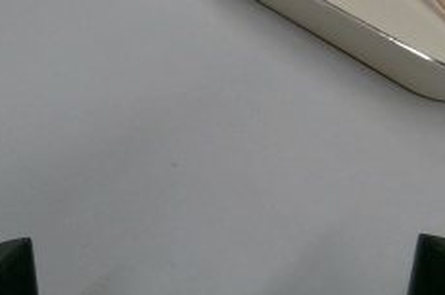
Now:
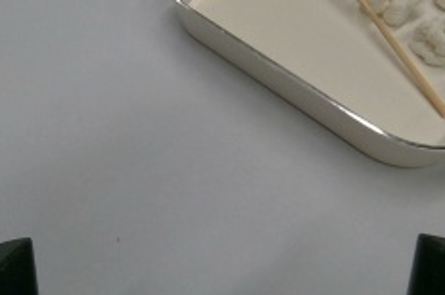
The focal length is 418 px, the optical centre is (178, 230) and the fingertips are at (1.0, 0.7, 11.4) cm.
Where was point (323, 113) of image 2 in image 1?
[367, 49]
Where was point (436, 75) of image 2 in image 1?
out of view
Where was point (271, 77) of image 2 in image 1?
[314, 16]
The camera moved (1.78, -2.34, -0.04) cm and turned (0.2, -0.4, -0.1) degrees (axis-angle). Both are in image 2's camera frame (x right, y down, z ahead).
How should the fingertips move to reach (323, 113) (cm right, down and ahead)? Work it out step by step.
Match in image 1: (367, 49)
Lens distortion: small
Corrected for the turn = (367, 49) rotated by (-0.2, 0.4, 0.1) degrees = (371, 50)
Disparity in y = 50 - 113 = -63 px
Pixels from centre = 50 - 230 = -180 px
Depth = (focal length * move down - pixels from centre * move ahead) / disparity = (418 * (-2.34) - (-180) * (-0.04)) / (-63) = (-978.12 - 7.2) / (-63) = -985.32 / (-63) = 15.6 cm
Right of the camera = (x - centre x) * depth / focal length = (323 - 178) * 15.6 / 418 = 5.4 cm
Down from the camera = (y - centre y) * depth / focal length = (113 - 230) * 15.6 / 418 = -4.4 cm
Offset = (right, down, depth) - fingertips = (5.4, -4.4, 15.6) - (1.0, 0.7, 11.4) = (4.4, -5.1, 4.2) cm
Would closing now pinch that exact spot? no
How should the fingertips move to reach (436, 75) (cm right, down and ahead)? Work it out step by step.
Match in image 1: out of view, so can't triangulate
Estimated depth ~ 17.8 cm
Right of the camera ~ 11.1 cm
Down from the camera ~ -6.7 cm
Offset = (right, down, depth) - fingertips = (11.1, -6.7, 17.8) - (1.0, 0.7, 11.4) = (10.1, -7.4, 6.4) cm
Would closing now pinch that exact spot? no
